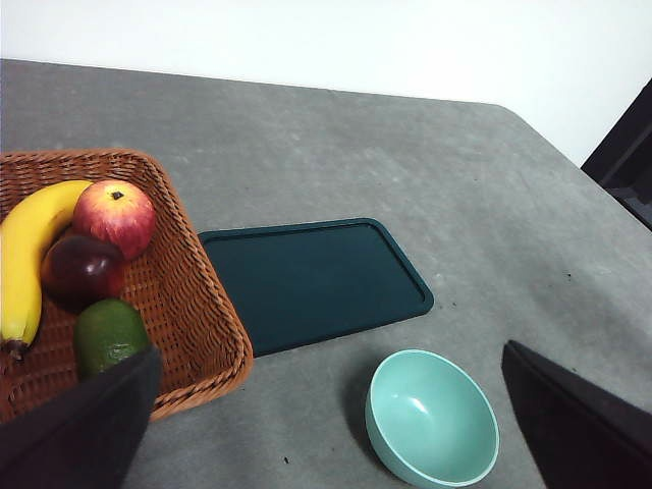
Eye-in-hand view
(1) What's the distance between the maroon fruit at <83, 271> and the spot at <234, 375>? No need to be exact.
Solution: 0.15 m.
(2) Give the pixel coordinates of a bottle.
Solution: No bottle in view.
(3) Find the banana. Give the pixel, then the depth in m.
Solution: <26, 260>, 0.37 m
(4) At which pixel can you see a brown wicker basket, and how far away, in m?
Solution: <194, 294>, 0.41 m
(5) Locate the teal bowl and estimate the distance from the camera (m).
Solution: <432, 417>, 0.45 m
